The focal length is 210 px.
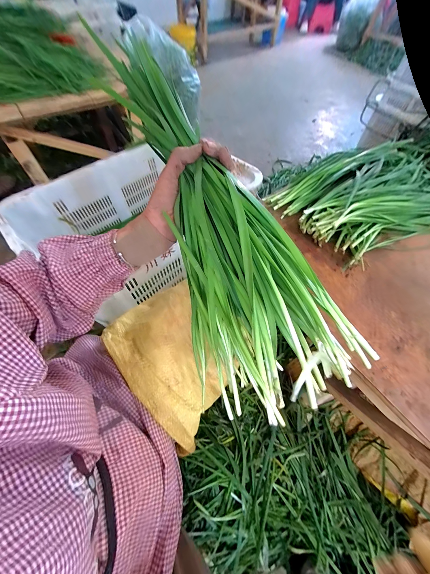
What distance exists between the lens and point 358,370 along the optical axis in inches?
11.51

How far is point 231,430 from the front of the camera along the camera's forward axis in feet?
1.650

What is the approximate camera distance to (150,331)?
0.342 meters

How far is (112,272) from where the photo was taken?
0.922ft

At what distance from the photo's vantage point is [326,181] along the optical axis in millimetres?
432

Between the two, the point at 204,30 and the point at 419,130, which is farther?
the point at 204,30

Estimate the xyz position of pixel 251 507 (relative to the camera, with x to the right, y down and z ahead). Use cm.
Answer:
(7.4, 45.0, 43.4)

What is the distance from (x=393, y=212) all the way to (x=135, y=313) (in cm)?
51.1

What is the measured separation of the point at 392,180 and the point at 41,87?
3.231 ft

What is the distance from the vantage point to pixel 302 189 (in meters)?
0.431

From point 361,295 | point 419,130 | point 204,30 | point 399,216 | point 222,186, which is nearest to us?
point 222,186

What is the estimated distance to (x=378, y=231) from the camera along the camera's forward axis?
398mm

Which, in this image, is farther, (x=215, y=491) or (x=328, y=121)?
(x=328, y=121)

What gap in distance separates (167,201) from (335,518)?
2.380 feet

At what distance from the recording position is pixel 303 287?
0.737ft

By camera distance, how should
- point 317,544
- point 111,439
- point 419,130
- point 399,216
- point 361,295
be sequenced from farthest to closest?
point 419,130
point 317,544
point 399,216
point 361,295
point 111,439

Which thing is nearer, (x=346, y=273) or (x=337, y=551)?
(x=346, y=273)

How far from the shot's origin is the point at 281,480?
46.4 centimetres

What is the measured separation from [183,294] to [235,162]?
545 millimetres

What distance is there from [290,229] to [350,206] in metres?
0.105

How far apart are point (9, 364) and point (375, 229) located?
54.2 cm

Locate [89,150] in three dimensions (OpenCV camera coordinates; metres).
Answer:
(-0.495, -0.538, 0.837)

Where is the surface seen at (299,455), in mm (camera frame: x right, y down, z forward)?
(194, 385, 484)
